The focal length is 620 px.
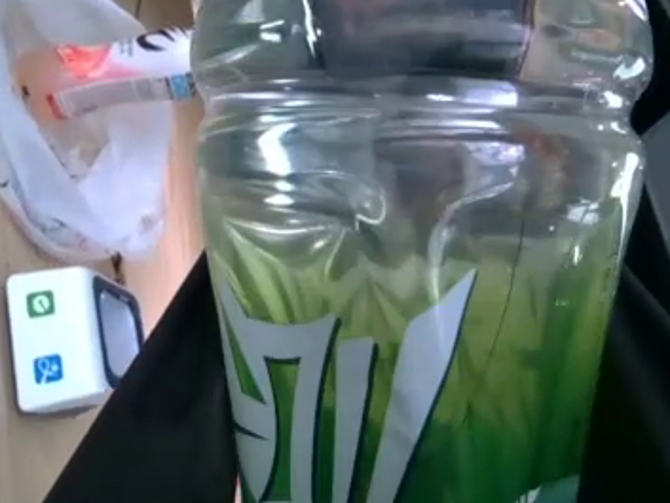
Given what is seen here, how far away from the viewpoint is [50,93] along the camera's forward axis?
1.867ft

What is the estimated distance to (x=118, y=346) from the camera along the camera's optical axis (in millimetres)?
455

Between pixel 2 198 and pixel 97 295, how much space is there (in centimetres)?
9.9

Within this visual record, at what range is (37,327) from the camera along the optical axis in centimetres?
40.8

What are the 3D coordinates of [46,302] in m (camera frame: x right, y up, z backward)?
(-0.188, -0.034, -0.415)

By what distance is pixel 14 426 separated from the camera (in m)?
0.392

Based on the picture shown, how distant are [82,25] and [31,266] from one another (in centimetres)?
25.3

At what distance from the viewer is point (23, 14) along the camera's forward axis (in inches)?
21.95

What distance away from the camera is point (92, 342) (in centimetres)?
41.3

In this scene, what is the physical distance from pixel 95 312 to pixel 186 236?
39.9 centimetres

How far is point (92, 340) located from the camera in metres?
0.414

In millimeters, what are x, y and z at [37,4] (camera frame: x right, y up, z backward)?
(-259, 215, -557)

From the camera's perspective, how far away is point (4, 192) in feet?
1.468

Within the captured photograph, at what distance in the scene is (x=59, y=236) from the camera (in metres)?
0.498

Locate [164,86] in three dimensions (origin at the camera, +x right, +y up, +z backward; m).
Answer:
(-0.158, 0.153, -0.590)
